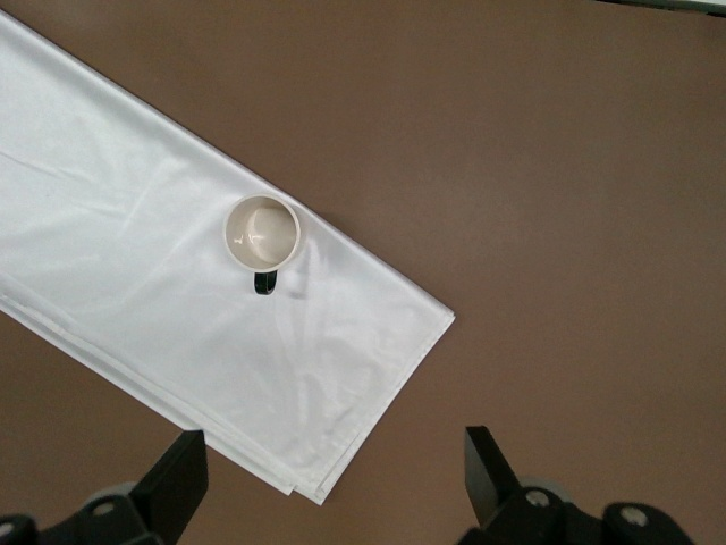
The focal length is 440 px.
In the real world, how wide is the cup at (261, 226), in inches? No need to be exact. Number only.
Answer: 4
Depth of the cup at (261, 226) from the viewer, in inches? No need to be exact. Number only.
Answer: 24
